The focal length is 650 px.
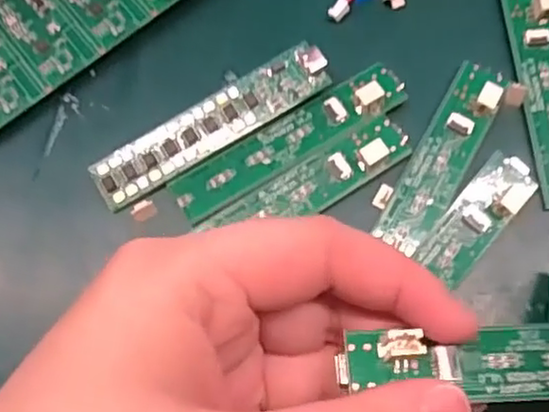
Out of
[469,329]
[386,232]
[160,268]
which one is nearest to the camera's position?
[160,268]

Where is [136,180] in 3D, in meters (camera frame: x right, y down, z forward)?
(-0.045, -0.008, 0.213)

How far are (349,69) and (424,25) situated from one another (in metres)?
0.035

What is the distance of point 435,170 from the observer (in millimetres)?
209

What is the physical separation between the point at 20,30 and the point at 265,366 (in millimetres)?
148

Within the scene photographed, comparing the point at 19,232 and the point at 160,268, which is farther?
the point at 19,232

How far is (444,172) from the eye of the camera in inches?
8.22

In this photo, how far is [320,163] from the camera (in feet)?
0.695

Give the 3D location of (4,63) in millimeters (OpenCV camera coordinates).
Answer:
(-91, -48, 223)

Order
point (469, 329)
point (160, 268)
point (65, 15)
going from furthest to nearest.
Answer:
1. point (65, 15)
2. point (469, 329)
3. point (160, 268)

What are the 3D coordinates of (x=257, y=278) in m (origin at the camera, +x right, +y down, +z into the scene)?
(-0.003, 0.015, 0.132)

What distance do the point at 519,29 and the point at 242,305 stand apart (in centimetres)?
15.3

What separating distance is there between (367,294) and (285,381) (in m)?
0.032

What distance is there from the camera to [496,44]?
226 millimetres

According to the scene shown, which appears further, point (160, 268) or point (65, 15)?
point (65, 15)

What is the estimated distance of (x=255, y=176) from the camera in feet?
0.694

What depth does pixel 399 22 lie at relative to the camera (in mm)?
229

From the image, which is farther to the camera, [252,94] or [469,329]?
[252,94]

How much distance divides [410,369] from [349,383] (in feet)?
0.049

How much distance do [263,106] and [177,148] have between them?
0.103 feet

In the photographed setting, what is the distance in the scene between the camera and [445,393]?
0.445 feet

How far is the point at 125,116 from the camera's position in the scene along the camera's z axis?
0.732 feet

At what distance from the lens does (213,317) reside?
0.126 meters
